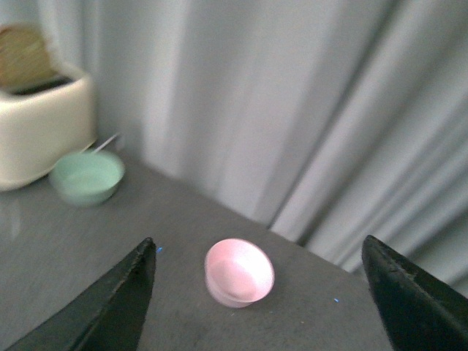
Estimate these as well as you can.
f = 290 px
How much jaw opening does the pink bowl seen at (x=239, y=272) require? -> 11.8 cm
